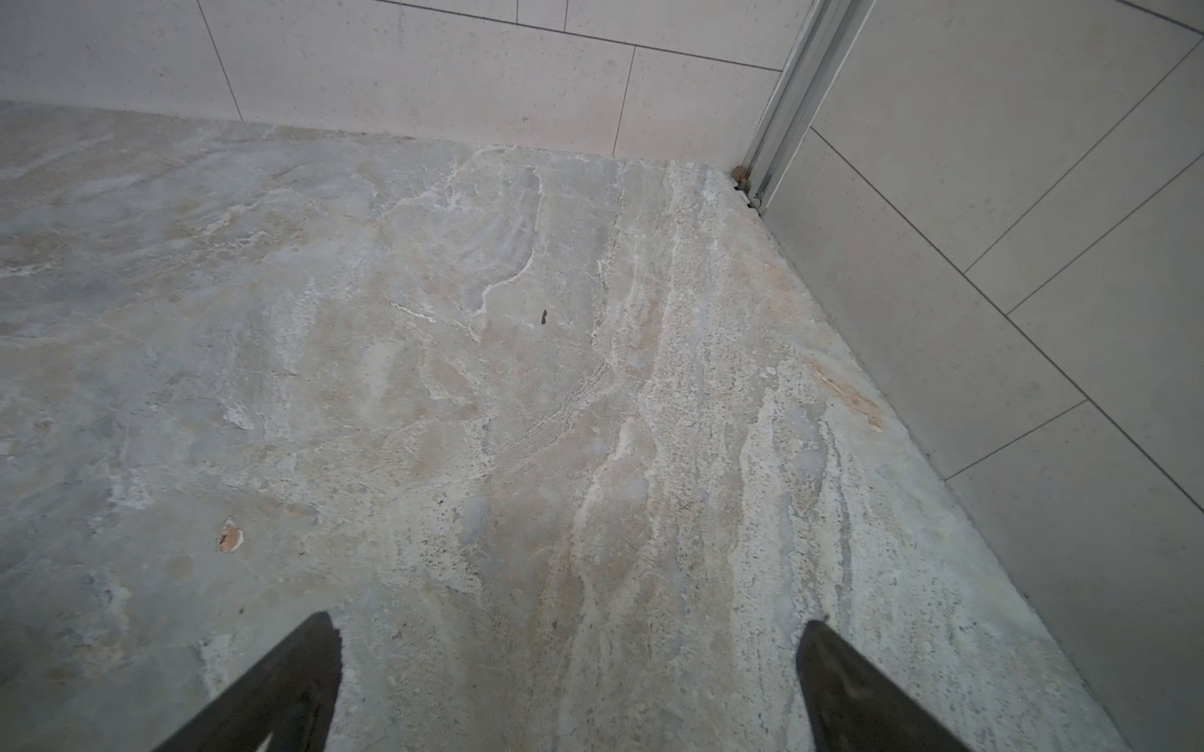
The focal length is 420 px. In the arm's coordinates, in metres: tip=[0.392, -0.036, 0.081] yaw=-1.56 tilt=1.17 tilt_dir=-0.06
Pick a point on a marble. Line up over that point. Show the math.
Marble: at (570, 510)
Going straight down, the gripper lands at: (549, 685)
Offset right in the image ~ 0.006 m
Offset up in the image ~ 0.060 m
Image right, in the arm's axes = (cos(yaw), sin(yaw)) = (cos(-1.56), sin(-1.56)) = (0.011, -1.000)
Image up, in the arm's axes = (-sin(yaw), cos(yaw)) = (1.000, 0.011)
Move = offset right * image right + offset up * image up = 0.006 * (0.011, -1.000) + 0.060 * (1.000, 0.011) = (0.060, -0.005) m
New position = tip + move = (0.392, -0.036) + (0.060, -0.005) = (0.452, -0.041) m
Length of the move = sqrt(0.060**2 + (-0.005)**2) = 0.060 m
Lined up before the move (within 0.02 m)? 0.060 >= 0.02, so no
